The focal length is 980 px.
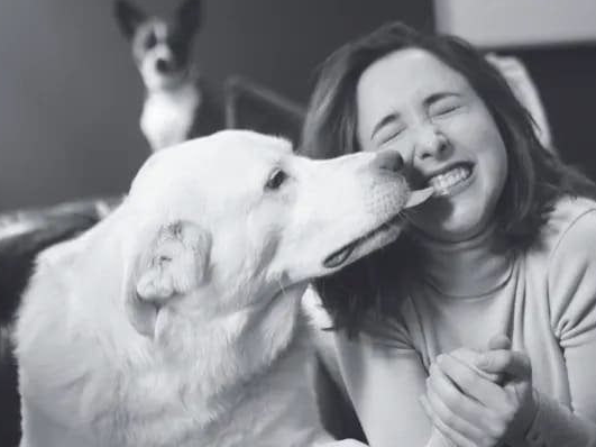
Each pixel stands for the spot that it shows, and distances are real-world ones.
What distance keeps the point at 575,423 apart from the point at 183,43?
92.1 inches

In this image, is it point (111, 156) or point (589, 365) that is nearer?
point (589, 365)

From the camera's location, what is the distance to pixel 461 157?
44.4 inches

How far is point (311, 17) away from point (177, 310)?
2.36m

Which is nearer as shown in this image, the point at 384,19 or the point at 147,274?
the point at 147,274

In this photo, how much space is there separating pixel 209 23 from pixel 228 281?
92.2 inches

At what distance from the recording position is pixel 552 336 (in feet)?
3.80

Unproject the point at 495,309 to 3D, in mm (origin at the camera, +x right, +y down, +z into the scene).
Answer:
(240, 104, 1182)

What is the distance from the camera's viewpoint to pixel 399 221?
3.71ft

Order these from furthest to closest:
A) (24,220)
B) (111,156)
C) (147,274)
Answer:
(111,156) > (24,220) > (147,274)

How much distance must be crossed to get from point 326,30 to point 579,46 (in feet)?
2.90

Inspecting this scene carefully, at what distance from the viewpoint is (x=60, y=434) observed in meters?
1.21

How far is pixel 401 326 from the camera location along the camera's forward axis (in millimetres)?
1206

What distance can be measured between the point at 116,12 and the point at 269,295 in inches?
84.5

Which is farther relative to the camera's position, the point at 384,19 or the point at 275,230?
the point at 384,19

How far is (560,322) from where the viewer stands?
44.7 inches

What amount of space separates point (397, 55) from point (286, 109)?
0.85 m

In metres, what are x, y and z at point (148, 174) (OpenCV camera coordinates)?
(-0.18, -0.06, 1.20)

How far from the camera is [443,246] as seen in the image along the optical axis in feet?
3.94

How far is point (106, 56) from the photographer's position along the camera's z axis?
11.0ft

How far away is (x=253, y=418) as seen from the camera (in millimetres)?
1226

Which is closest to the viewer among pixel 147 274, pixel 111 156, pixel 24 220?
pixel 147 274

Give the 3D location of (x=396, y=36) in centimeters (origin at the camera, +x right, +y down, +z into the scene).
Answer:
(12, -23, 120)
